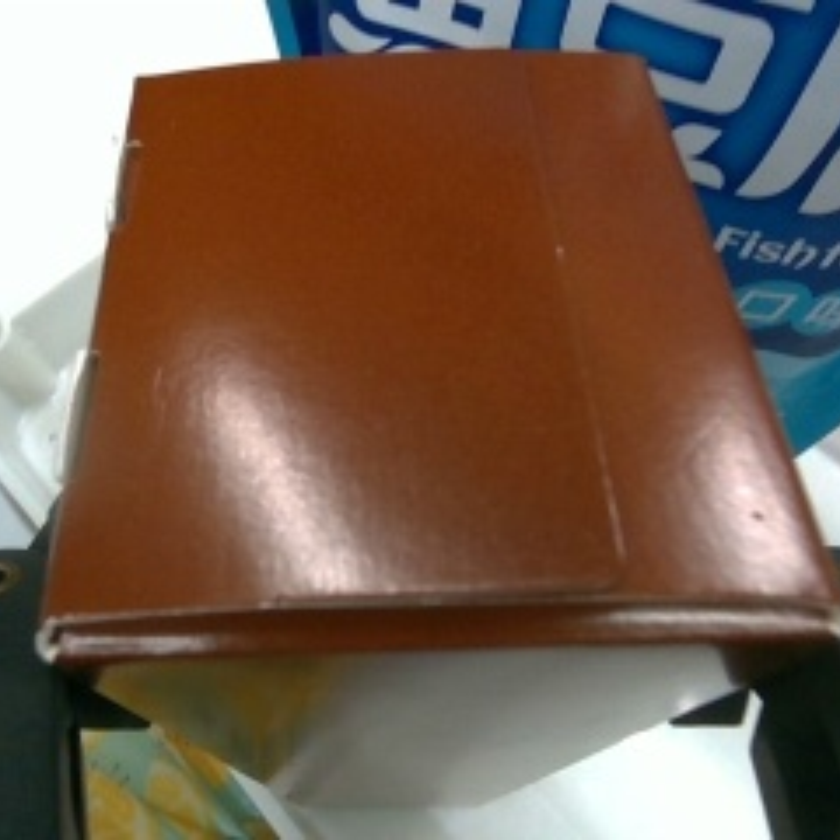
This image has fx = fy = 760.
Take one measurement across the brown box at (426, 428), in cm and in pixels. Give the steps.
Real size ~ 6.2 cm
Edges: (83, 444), (772, 412)
Size in the image = sqrt((772 - 83)**2 + (444 - 412)**2) = 690 px
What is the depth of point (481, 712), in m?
0.080
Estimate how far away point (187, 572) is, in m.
0.061
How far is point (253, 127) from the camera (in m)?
0.087
